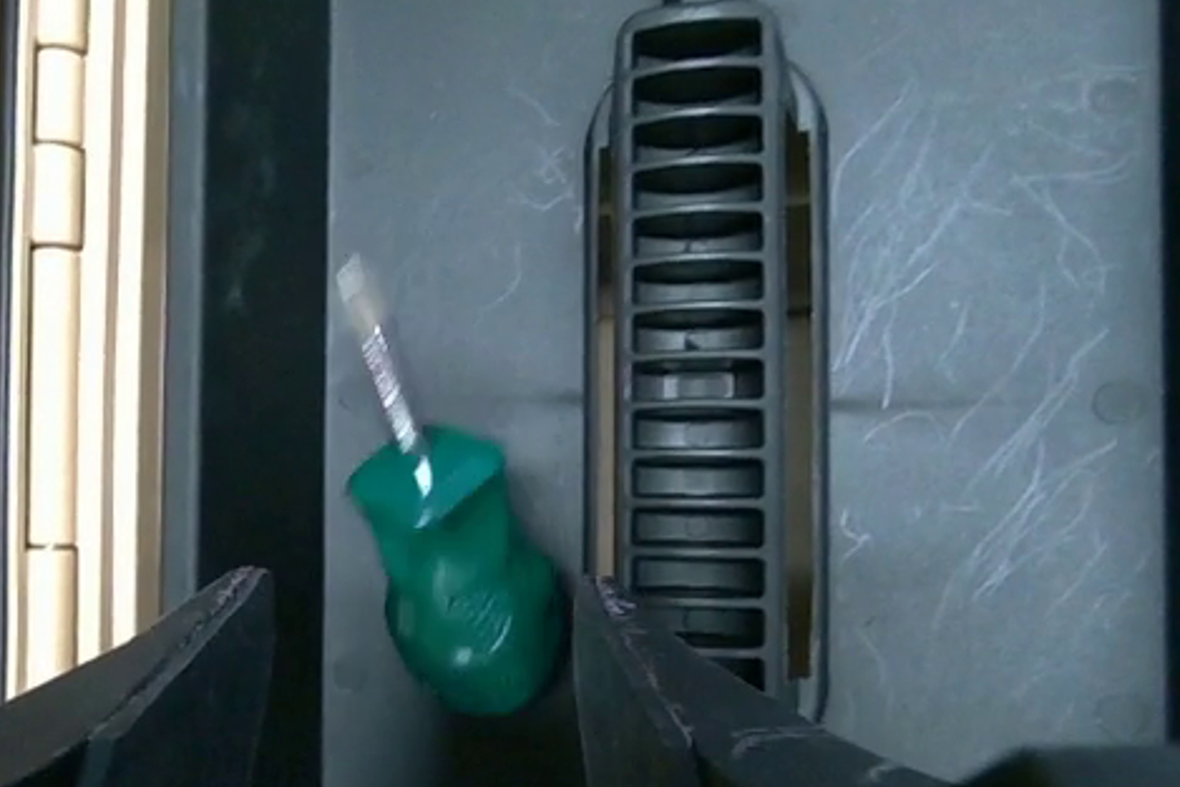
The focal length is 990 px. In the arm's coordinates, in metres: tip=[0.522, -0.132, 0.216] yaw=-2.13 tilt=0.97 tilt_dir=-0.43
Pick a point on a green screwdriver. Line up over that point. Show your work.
Green screwdriver: at (476, 599)
Going straight down, the gripper lands at: (471, 587)
Gap right in the image ≈ 0.001 m
Gap up in the image ≈ -0.003 m
Image right, in the arm's axes = (cos(yaw), sin(yaw)) = (cos(-2.13), sin(-2.13)) = (-0.531, -0.848)
Image up, in the arm's axes = (-sin(yaw), cos(yaw)) = (0.848, -0.531)
Move = gap right × image right + gap up × image up = 0.001 × (-0.531, -0.848) + (-0.003) × (0.848, -0.531) = (-0.003, 0.001) m
Target = tip + move = (0.522, -0.132) + (-0.003, 0.001) = (0.519, -0.131) m
Length of the move = √((-0.003)² + 0.001²) = 0.003 m
Lined up before moving (within 0.02 m)? 0.003 < 0.02, so yes
